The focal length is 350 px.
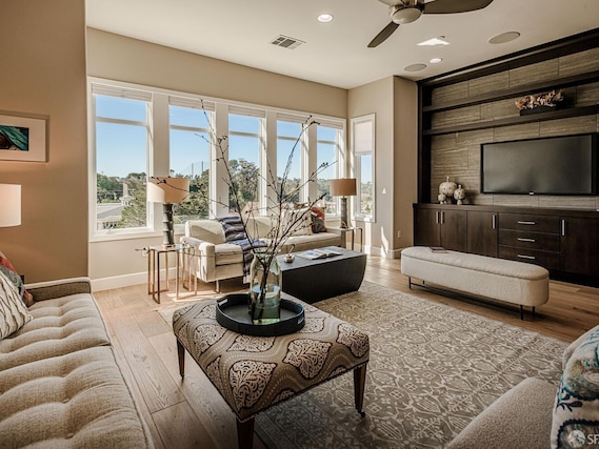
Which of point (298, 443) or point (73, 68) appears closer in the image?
point (298, 443)

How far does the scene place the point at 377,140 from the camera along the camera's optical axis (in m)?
6.25

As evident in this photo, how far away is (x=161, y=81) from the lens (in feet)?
15.2

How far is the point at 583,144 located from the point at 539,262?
5.30ft

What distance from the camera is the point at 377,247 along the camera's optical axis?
6.36 metres

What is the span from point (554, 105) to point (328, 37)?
3162mm

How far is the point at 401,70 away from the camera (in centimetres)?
567

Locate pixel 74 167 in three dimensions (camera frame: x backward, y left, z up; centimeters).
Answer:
(-298, 192, 48)

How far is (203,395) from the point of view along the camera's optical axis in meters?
2.06

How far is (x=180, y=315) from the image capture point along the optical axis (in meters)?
2.12

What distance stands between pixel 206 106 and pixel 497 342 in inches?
178

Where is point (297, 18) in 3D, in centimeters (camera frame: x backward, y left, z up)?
(-390, 2, 231)

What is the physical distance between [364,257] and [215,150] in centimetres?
277

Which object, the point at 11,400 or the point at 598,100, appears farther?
the point at 598,100

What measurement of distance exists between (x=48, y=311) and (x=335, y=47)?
14.4 feet

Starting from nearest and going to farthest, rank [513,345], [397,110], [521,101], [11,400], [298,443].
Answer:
[11,400]
[298,443]
[513,345]
[521,101]
[397,110]

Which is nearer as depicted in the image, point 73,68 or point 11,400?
point 11,400

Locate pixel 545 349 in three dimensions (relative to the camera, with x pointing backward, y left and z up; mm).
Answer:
(-2585, -1838, -935)

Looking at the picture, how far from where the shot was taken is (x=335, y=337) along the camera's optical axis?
5.72 feet

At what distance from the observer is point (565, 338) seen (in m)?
2.80

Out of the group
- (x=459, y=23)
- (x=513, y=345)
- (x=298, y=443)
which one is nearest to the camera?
(x=298, y=443)

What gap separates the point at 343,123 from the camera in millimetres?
6783

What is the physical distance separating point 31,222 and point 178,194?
139 centimetres
